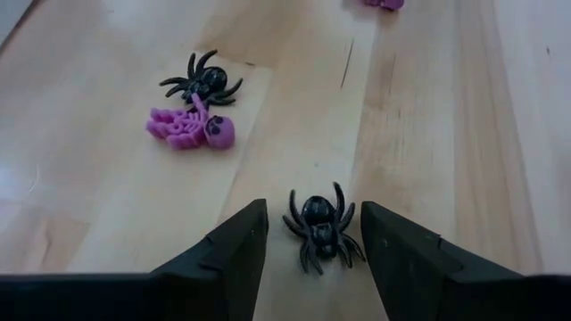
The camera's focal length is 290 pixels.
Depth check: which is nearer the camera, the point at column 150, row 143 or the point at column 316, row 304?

The point at column 316, row 304

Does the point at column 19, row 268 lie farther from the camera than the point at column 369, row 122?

No

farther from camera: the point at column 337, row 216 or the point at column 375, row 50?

The point at column 375, row 50

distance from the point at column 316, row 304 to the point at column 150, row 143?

About 9.0 centimeters

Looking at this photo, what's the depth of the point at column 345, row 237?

About 10.5 centimeters

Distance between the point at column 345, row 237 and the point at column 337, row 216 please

About 0.8 centimeters

